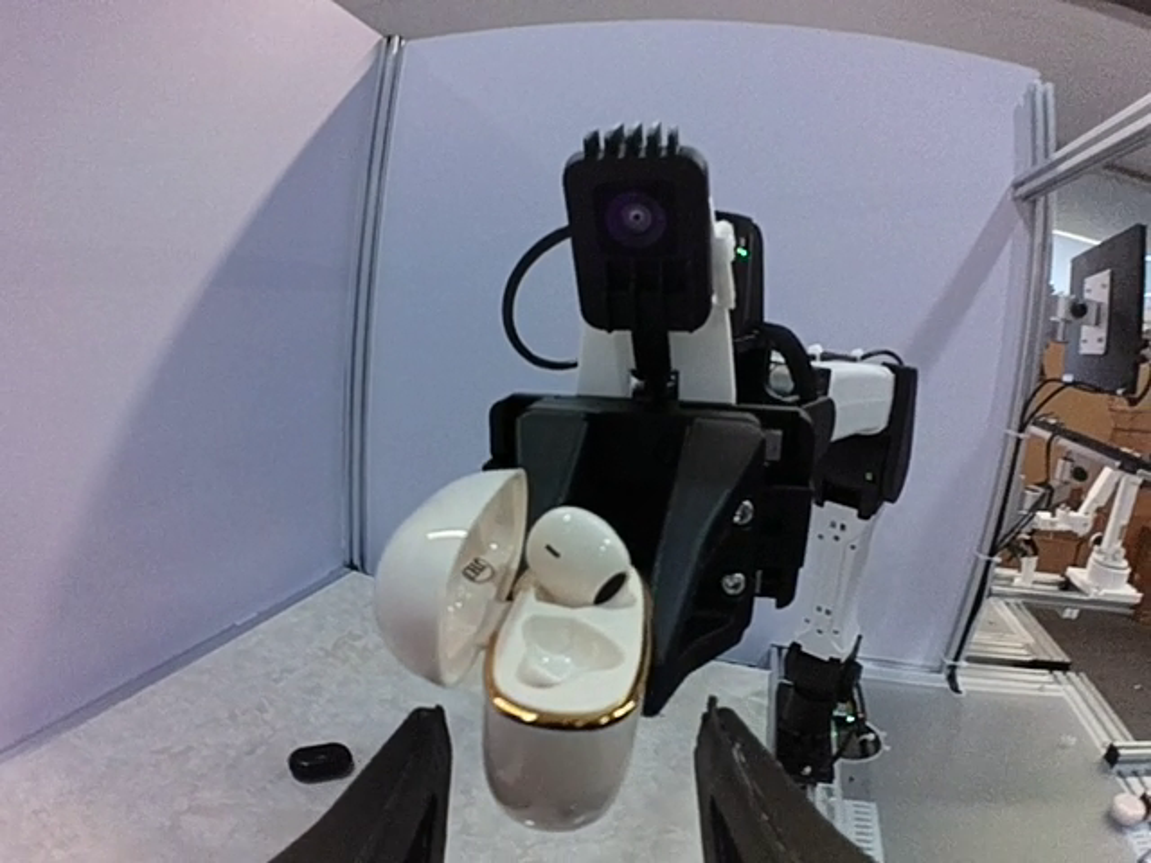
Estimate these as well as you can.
[request] Say the depth of the charging case seen at (565, 669). A rough figure will do.
[reply] 8 cm
[request] Where along the depth axis is the white round-headed earbud seen at (578, 558), counting from the camera? A rough figure will do.
[reply] 10 cm
